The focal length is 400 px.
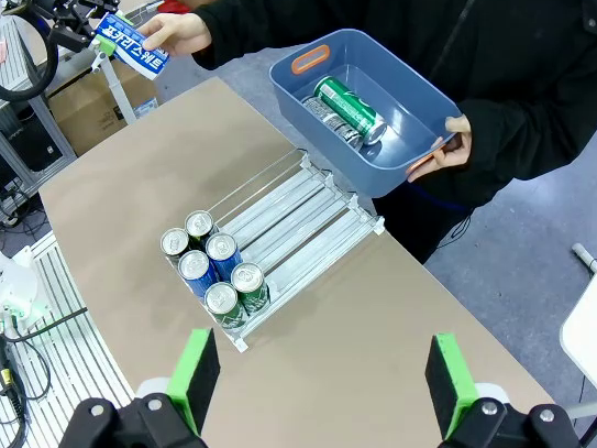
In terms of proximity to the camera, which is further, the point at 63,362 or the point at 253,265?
the point at 63,362

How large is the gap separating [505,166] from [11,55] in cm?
217.1

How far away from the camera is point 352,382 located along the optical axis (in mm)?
659

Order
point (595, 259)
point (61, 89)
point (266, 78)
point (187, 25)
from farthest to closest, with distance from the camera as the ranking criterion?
point (266, 78), point (61, 89), point (595, 259), point (187, 25)

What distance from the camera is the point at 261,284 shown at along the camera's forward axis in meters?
0.61

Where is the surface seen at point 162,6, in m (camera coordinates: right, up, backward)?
(-1.129, 1.779, -2.765)

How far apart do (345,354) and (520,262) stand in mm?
1453

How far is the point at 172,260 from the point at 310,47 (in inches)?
17.77

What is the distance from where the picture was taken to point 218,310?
0.59 m

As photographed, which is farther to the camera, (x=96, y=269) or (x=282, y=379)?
(x=96, y=269)

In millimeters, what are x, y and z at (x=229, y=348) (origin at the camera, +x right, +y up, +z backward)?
(-129, -229, -699)

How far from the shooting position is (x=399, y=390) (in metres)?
0.65

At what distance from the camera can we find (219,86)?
1.05m

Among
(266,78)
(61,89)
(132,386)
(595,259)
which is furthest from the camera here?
(266,78)

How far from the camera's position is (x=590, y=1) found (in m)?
0.41

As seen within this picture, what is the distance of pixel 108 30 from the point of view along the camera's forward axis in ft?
1.62

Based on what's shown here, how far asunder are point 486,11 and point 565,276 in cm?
168.1

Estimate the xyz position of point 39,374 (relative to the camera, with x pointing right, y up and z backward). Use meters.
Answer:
(-0.655, -0.371, -0.789)

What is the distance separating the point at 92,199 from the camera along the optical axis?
2.883 ft

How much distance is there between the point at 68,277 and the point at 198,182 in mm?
444

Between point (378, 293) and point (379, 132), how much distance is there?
1.007ft

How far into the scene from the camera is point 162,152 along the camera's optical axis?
940 mm

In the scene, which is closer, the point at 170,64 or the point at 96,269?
the point at 96,269
